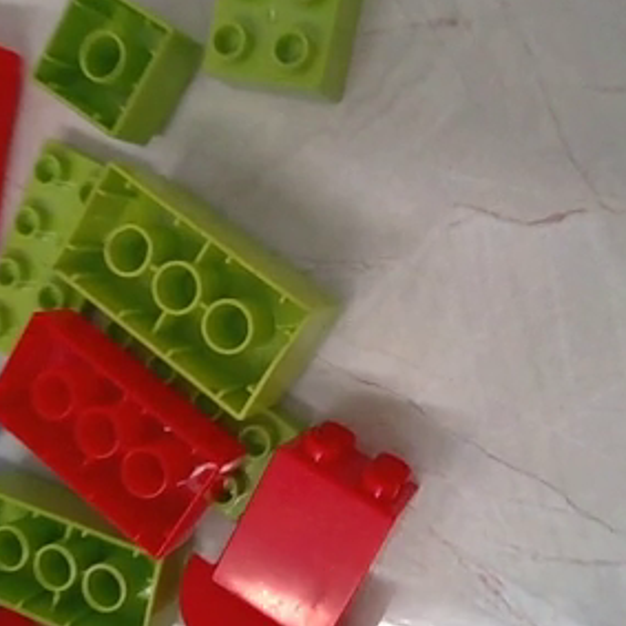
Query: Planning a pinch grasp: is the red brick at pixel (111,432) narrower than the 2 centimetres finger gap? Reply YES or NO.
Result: NO
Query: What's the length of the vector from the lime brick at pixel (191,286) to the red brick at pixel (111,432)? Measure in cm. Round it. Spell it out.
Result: four centimetres
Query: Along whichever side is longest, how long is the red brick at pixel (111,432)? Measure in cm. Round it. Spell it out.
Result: seven centimetres
